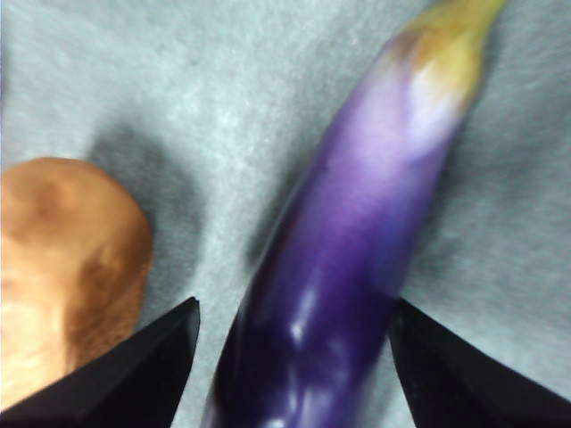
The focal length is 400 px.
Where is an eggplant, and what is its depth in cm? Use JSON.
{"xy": [348, 259], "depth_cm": 9.0}
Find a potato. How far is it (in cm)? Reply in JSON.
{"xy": [67, 268], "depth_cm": 10.5}
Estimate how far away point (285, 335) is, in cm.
9.0
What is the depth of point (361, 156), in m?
0.090
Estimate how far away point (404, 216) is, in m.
0.092
